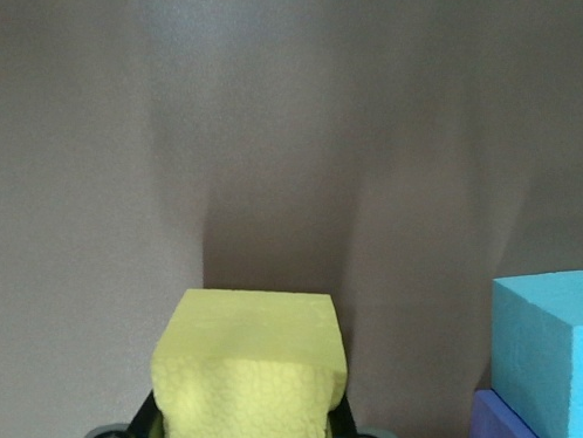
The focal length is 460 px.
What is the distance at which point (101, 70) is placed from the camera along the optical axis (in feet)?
0.623

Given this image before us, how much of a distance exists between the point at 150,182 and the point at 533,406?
19.1 cm

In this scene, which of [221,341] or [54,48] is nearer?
[221,341]

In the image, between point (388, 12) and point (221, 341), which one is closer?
point (221, 341)

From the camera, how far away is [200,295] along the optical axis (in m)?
0.168

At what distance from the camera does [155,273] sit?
0.205 m

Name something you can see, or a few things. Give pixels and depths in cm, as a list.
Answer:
- yellow block (247, 412): 12.9 cm
- light blue cube (577, 360): 16.4 cm

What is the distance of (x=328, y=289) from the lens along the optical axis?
213mm

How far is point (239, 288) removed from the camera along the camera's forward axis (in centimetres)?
21.0

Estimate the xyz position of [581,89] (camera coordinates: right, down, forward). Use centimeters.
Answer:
(12.9, -5.7, 20.9)

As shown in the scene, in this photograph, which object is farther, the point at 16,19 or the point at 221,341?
the point at 16,19

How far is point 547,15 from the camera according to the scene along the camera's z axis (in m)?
0.203

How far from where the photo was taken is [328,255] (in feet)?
0.691

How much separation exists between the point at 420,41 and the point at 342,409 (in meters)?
0.153

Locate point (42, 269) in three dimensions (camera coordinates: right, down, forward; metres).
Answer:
(-0.113, 0.023, 0.200)

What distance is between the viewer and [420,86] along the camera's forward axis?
0.202 meters

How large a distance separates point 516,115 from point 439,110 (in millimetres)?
36

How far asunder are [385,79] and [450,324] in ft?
0.394
